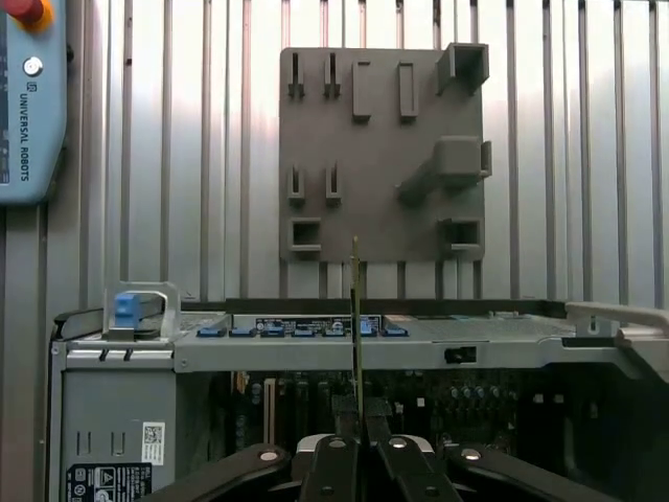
Depth of the spot at (300, 346) from the viewer, in metres? Roughly is fine. Digits only. 0.25
Depth of the spot at (174, 429) from the viewer, in metres? Roughly is fine. Digits only. 0.25
Judging from the image, how far is the spot at (278, 339) from the spot at (174, 429), in metres? Roughly is fine. Digits only. 0.08
depth of the spot at (508, 420)
I need it in metres. Roughly is fine. Digits only. 0.40
Depth-wise, which is further back, the spot at (638, 195) or the spot at (278, 339)? spot at (638, 195)
Who's farther from the camera here, the spot at (175, 474) or the spot at (598, 192)? spot at (598, 192)
what is distance between the spot at (638, 195) and the spot at (175, 474)
I need it in metres. Roughly is fine. Digits only. 0.50
